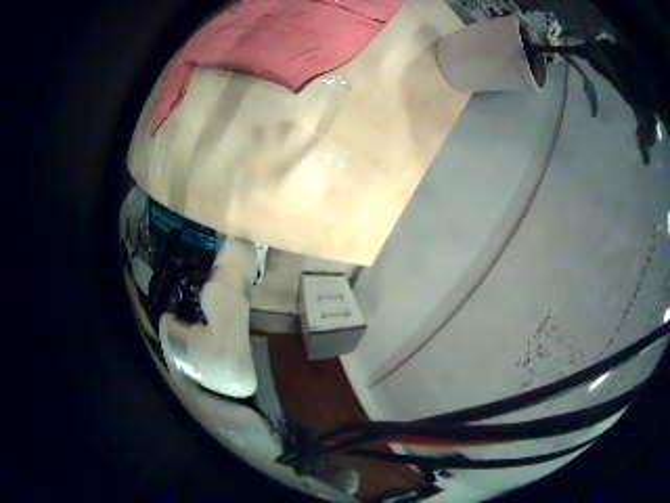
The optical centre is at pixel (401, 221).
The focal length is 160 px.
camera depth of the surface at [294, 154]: 0.231 m
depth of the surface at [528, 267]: 0.498 m
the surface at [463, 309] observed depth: 0.629 m
